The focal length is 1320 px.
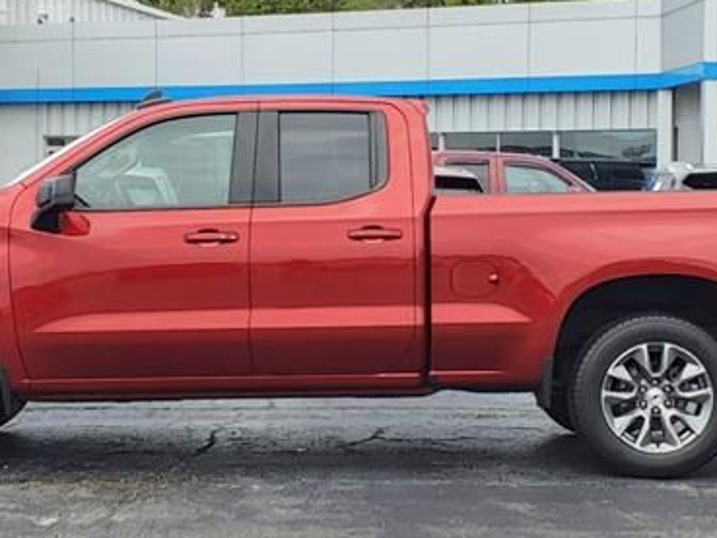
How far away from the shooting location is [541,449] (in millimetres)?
7620

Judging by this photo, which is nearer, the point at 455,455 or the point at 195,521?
the point at 195,521

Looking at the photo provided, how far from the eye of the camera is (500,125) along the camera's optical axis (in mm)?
28801

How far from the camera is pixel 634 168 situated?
27.6 metres

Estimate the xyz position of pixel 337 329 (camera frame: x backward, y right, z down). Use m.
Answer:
(-6.63, -0.11, 0.30)

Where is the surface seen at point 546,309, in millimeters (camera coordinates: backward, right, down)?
(-6663, 946, 205)

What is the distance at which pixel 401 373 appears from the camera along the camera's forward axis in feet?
22.1

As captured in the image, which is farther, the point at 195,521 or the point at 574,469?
the point at 574,469

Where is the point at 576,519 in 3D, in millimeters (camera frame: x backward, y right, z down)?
(-6043, 990, 1142)

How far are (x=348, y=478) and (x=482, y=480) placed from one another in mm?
693

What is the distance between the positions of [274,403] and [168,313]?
2732 mm

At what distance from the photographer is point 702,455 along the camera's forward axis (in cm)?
672

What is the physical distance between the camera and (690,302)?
276 inches

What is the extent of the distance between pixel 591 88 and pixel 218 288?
22.0 m

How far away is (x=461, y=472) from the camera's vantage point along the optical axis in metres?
7.02

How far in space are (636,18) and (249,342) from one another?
22366 millimetres

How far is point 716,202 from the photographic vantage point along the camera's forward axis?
22.1 ft

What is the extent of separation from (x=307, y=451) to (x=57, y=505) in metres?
1.72

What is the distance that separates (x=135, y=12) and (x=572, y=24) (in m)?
18.0

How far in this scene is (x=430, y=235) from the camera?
6.66m
